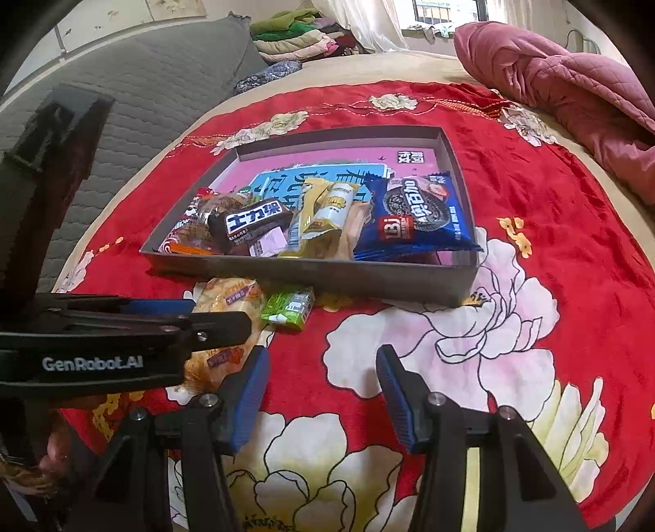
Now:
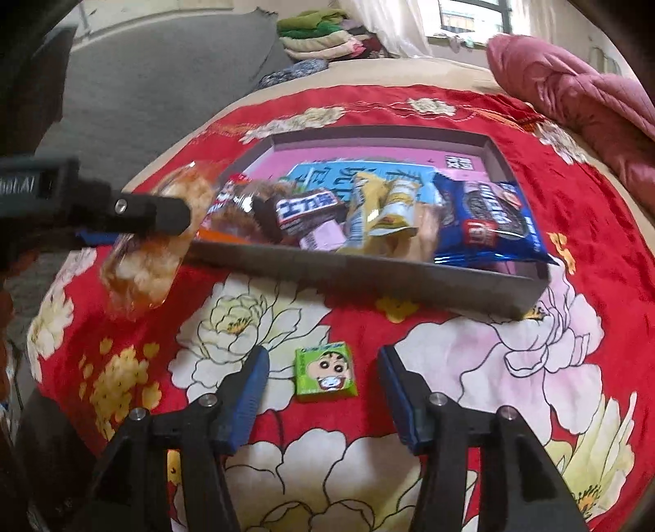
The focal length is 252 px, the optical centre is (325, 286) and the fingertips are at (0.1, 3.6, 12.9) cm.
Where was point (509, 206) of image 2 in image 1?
[432, 198]
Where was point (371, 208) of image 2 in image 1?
[308, 213]
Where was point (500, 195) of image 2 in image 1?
[425, 188]
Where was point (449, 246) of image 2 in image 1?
[366, 243]
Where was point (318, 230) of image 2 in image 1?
[265, 237]
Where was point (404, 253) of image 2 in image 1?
[334, 252]
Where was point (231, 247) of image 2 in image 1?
[192, 259]
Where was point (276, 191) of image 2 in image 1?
[234, 204]
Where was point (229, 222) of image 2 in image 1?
[193, 236]
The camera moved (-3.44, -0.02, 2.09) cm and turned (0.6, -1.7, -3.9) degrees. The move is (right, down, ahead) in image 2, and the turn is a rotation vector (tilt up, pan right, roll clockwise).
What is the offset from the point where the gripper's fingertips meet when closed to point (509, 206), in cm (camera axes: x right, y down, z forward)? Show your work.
Same point in image 1: (432, 198)
Lens distortion: too large to triangulate
Depth ≈ 11.1 cm
Right of the camera ≈ 10.6 cm
Down from the camera ≈ -4.6 cm
Offset = (right, down, depth) - fingertips = (10.6, -4.6, 11.1) - (0.1, 3.6, 12.9) = (10.5, -8.2, -1.8) cm
Between the fingers? no
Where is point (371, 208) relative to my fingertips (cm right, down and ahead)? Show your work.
Same point in image 1: (308, 213)
Lens distortion: small
Without the rotation = (308, 213) rotated by (-0.6, 1.7, 3.9) degrees = (320, 215)
Parallax in x = 320 - 371 = -51 px
Pixels from centre = 320 - 325 = -5 px
Depth = (focal length · move right - pixels from centre · move ahead) / parallax = (252 · (-3.44) - (-5) · 2.09) / (-51) = (-866.88 - (-10.45)) / (-51) = -856.43 / (-51) = 16.8 cm
Right of the camera ≈ 3.3 cm
Down from the camera ≈ -5.5 cm
Offset = (right, down, depth) - fingertips = (3.3, -5.5, 16.8) - (0.1, 3.6, 12.9) = (3.2, -9.1, 3.9) cm
Between the fingers? no
